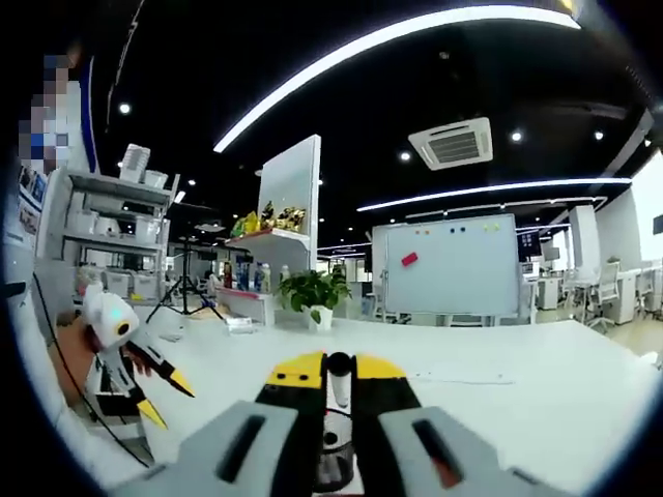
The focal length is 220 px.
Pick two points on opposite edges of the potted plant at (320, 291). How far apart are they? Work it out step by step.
True size ≈ 28.4 cm
Endpoints: (299, 311), (340, 273)
Size in the image = √((340 − 299)² + (311 − 273)²) = 56 px
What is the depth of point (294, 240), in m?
1.31
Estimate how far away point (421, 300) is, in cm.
131.7
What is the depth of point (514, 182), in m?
2.95
